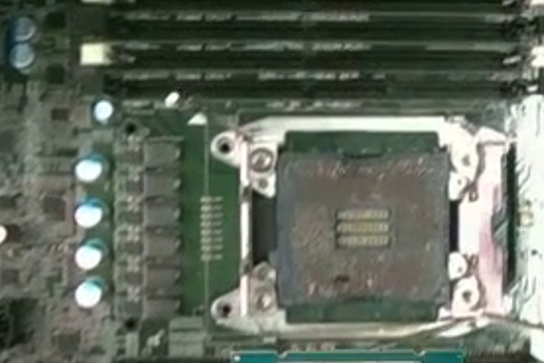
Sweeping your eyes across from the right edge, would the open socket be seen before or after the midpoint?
before
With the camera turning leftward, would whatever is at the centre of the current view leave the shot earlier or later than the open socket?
later
